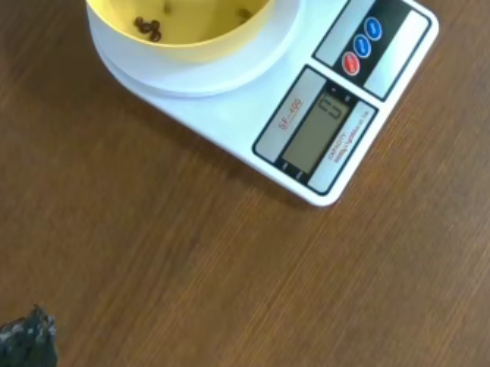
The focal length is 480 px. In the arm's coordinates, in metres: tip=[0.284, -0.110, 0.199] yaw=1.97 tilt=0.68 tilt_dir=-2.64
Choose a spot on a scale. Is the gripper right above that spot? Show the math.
Scale: at (289, 103)
Where the gripper would land: (305, 306)
Gap right in the picture ≈ -0.010 m
Gap up in the picture ≈ 0.125 m
Picture right, in the arm's axes = (cos(yaw), sin(yaw)) = (cos(1.97), sin(1.97)) = (-0.389, 0.921)
Picture up, in the arm's axes = (-sin(yaw), cos(yaw)) = (-0.921, -0.389)
Move = gap right × picture right + gap up × picture up = -0.010 × (-0.389, 0.921) + 0.125 × (-0.921, -0.389) = (-0.111, -0.058) m
Target = tip + move = (0.284, -0.110) + (-0.111, -0.058) = (0.173, -0.168) m
Distance to move = √((-0.111)² + (-0.058)²) = 0.125 m
Lined up (within 0.02 m)? 0.125 ≥ 0.02, so no
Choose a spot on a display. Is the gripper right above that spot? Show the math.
Display: at (329, 112)
Where the gripper would land: (305, 306)
Gap right in the picture ≈ 0.015 m
Gap up in the picture ≈ 0.121 m
Picture right, in the arm's axes = (cos(yaw), sin(yaw)) = (cos(1.97), sin(1.97)) = (-0.389, 0.921)
Picture up, in the arm's axes = (-sin(yaw), cos(yaw)) = (-0.921, -0.389)
Move = gap right × picture right + gap up × picture up = 0.015 × (-0.389, 0.921) + 0.121 × (-0.921, -0.389) = (-0.117, -0.033) m
Target = tip + move = (0.284, -0.110) + (-0.117, -0.033) = (0.167, -0.143) m
Distance to move = √((-0.117)² + (-0.033)²) = 0.122 m
Lined up (within 0.02 m)? 0.122 ≥ 0.02, so no
